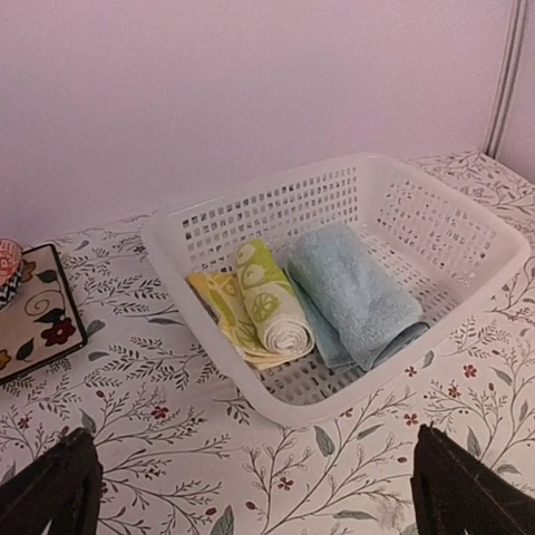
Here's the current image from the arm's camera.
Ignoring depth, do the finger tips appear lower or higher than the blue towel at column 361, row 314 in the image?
In the image, the finger tips appear lower than the blue towel at column 361, row 314.
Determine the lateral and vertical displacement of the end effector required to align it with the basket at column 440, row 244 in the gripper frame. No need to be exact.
The gripper should go 23 cm right and 8 cm down.
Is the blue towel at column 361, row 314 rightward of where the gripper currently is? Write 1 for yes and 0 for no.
1
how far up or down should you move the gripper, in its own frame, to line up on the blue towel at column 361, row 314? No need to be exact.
Move 9 cm down.
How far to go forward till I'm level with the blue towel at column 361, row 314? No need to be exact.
21 cm along the approach axis.
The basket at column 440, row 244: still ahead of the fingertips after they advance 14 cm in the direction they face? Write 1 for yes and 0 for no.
1
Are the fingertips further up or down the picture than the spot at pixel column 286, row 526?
The fingertips are further up in the picture.
